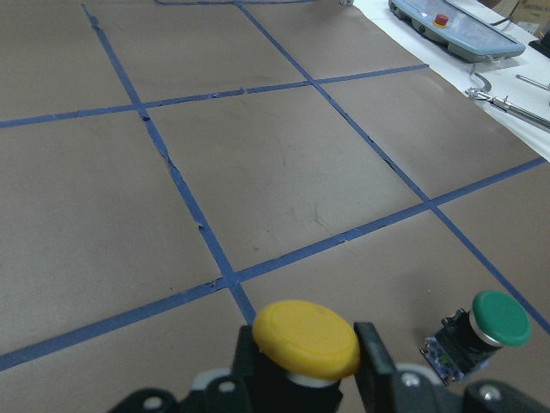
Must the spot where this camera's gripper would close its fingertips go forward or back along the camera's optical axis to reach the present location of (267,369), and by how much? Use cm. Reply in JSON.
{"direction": "back", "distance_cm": 2.6}

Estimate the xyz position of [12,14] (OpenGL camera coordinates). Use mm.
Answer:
(-345, 251, -517)

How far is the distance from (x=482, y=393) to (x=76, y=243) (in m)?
0.302

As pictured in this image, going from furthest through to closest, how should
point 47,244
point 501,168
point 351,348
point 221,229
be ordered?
point 501,168
point 221,229
point 47,244
point 351,348

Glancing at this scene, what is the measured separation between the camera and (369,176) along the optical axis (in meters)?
0.447

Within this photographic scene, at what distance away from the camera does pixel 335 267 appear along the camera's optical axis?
1.161ft

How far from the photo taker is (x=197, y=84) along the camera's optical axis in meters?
0.496

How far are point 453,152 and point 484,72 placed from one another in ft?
1.626

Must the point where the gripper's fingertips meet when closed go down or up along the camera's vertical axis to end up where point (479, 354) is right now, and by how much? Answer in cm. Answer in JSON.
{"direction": "down", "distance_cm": 4.4}

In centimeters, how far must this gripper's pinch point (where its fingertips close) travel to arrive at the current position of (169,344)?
15.3

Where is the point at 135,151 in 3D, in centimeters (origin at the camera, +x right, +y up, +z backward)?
(-14.1, 5.5, -39.8)

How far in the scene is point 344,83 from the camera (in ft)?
1.882

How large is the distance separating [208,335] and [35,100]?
12.43 inches

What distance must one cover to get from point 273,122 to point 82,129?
207 millimetres

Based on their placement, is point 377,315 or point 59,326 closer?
point 59,326

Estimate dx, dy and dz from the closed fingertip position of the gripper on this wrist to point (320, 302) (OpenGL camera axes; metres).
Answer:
(0.024, -0.021, -0.167)

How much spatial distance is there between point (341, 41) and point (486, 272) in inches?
17.68

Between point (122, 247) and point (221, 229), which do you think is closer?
point (122, 247)

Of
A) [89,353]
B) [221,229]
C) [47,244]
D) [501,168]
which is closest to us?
[89,353]

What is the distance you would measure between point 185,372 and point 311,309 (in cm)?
15.6

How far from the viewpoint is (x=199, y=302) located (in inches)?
12.03

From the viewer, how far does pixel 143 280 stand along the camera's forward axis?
308 mm

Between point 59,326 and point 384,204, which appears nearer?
point 59,326

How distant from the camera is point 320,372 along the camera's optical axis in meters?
0.128

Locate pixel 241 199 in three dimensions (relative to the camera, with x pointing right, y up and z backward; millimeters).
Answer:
(-34, 7, -385)

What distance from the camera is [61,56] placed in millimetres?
478

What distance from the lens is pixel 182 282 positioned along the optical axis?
31.4 cm
